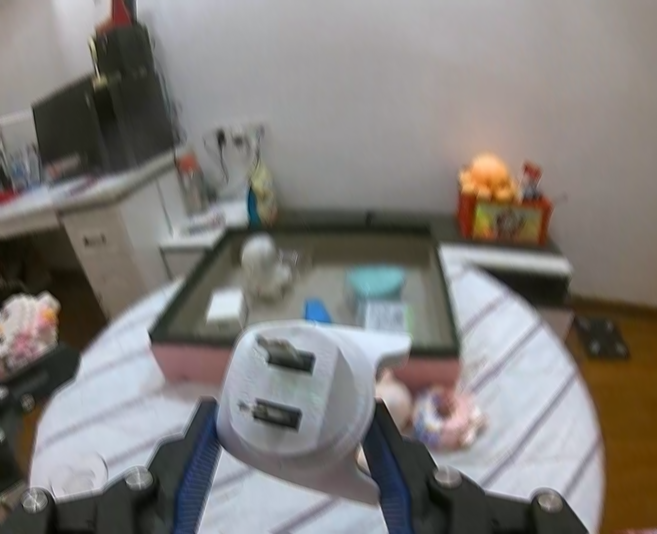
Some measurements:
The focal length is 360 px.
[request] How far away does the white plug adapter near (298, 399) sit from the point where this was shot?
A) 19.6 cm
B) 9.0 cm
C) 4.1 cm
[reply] B
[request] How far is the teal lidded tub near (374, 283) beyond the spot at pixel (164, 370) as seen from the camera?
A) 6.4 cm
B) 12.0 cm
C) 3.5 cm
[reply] A
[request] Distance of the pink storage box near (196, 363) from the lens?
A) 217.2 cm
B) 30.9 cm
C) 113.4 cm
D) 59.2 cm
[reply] B
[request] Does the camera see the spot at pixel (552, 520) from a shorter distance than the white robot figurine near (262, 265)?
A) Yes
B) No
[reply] A
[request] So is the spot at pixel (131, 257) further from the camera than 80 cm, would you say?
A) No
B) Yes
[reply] B
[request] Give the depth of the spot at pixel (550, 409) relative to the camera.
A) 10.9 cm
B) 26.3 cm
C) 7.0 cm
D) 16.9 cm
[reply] B
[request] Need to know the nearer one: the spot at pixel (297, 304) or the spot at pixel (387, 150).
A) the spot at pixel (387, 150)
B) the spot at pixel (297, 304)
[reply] B
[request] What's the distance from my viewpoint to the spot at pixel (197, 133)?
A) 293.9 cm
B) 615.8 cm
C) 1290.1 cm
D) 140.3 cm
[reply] D
